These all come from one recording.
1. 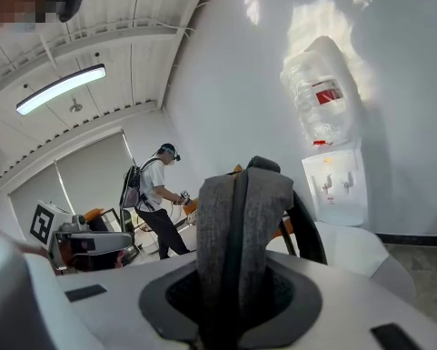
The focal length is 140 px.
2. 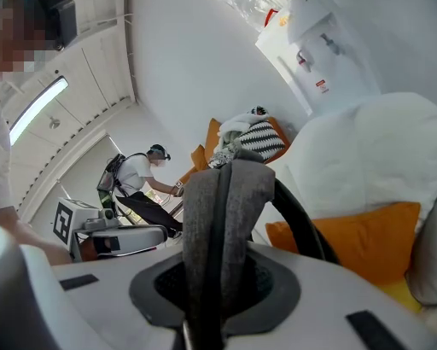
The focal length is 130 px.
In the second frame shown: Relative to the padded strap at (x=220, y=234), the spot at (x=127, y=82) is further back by 5.9 feet.
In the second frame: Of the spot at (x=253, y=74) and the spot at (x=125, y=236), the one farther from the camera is the spot at (x=253, y=74).
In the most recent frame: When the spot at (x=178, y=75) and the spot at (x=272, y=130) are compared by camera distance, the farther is the spot at (x=178, y=75).
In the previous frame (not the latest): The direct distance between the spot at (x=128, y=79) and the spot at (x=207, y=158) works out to 6.2 feet.
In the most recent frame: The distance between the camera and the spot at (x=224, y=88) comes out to 3.1 feet.
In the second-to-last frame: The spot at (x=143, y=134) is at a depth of 9.1 feet.
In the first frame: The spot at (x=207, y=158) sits 7.3 feet from the camera.
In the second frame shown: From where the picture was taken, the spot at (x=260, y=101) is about 2.7 feet away.
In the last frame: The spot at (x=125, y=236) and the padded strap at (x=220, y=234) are 0.5 feet apart.
